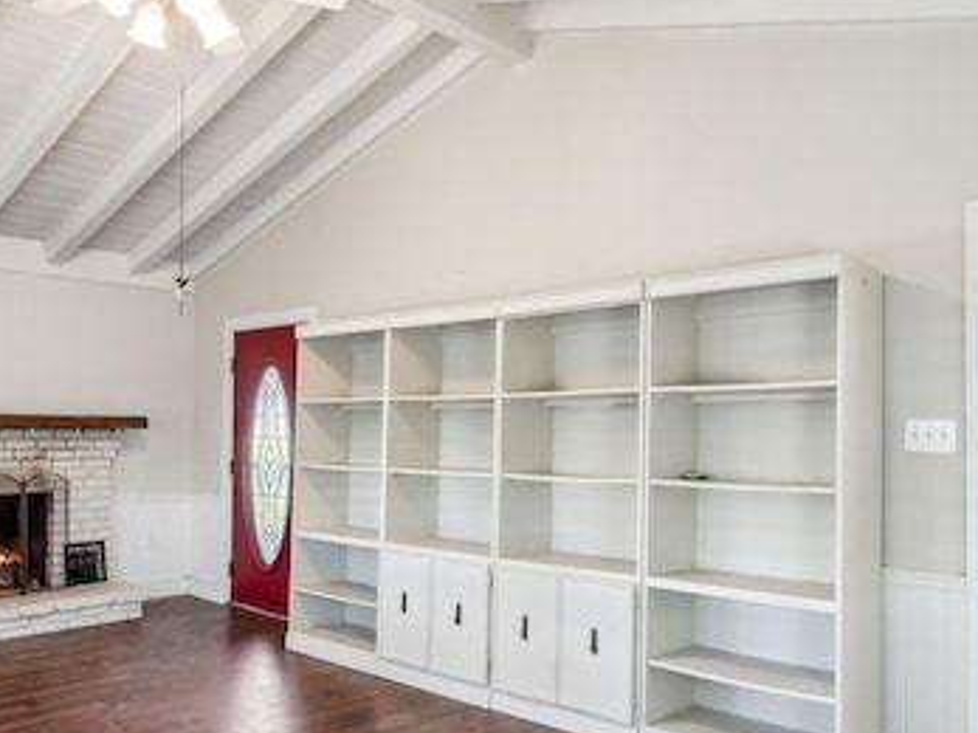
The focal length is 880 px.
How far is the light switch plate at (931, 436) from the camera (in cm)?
339.5
